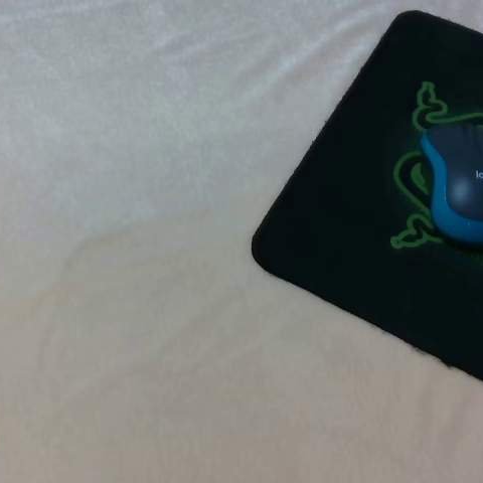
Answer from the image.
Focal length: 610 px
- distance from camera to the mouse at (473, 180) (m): 0.373
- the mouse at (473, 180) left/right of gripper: right
